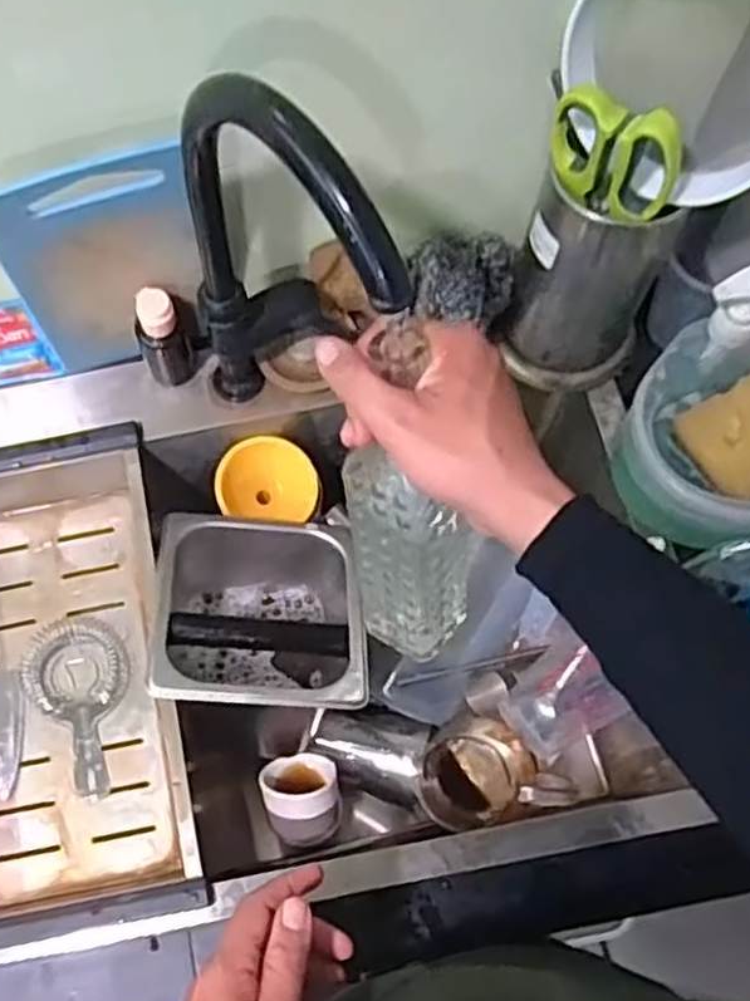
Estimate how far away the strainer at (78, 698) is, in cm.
67.9
